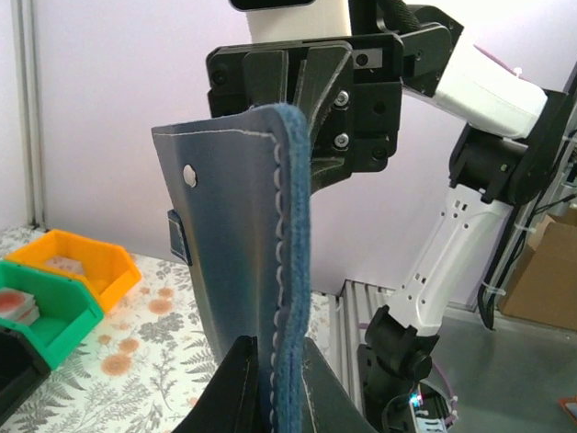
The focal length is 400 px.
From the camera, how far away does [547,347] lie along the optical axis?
0.821 metres

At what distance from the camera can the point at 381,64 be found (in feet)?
0.657

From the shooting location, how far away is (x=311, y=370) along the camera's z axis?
0.240ft

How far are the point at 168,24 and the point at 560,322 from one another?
1008mm

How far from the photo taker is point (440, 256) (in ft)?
1.653

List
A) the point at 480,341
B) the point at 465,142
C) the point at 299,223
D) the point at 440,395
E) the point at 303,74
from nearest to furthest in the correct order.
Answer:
the point at 299,223 < the point at 303,74 < the point at 465,142 < the point at 440,395 < the point at 480,341

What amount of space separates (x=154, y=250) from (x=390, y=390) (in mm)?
590

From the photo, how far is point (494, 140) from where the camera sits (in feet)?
1.457

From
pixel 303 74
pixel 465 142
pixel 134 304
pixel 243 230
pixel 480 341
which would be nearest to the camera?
pixel 243 230

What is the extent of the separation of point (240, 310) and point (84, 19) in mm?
826

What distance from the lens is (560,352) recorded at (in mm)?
812

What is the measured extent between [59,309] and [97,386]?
15.4 cm

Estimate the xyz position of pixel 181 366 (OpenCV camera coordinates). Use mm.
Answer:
(-160, 224, 586)

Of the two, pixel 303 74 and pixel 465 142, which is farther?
pixel 465 142

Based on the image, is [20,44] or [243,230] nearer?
[243,230]

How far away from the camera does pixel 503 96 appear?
0.374 m

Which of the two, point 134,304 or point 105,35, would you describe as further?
point 105,35

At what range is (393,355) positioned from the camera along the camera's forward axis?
1.761 feet

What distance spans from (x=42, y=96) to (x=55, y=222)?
286 millimetres

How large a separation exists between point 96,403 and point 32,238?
46.3 centimetres

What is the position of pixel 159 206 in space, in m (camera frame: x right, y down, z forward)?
(-0.285, -0.022, 0.864)

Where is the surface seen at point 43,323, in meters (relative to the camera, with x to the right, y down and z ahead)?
(-0.384, 0.167, 0.600)

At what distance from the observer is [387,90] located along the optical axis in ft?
0.672
